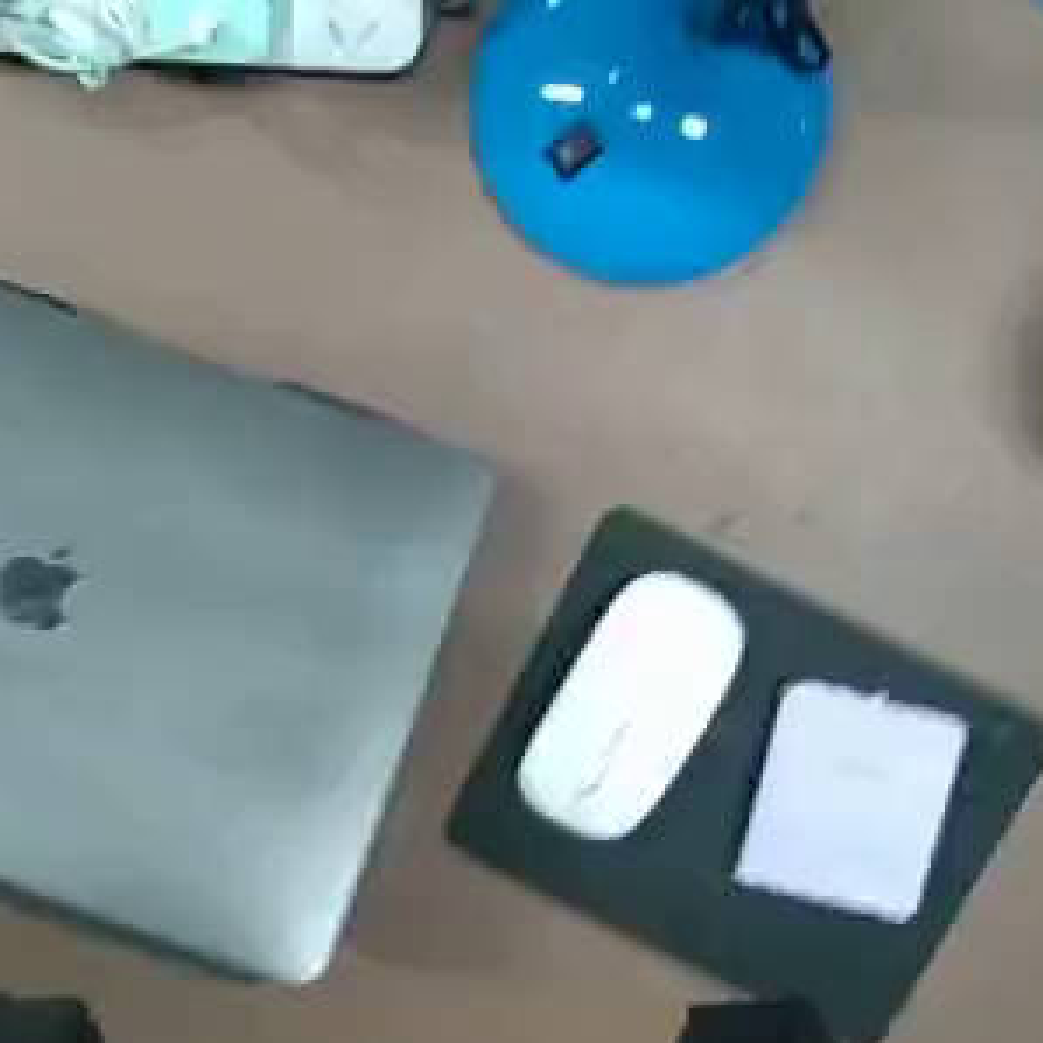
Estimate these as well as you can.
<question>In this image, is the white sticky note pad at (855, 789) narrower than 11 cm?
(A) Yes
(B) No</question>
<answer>A</answer>
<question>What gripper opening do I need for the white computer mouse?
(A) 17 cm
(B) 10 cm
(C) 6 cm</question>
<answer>C</answer>
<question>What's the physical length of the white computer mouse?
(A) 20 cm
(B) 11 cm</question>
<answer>B</answer>
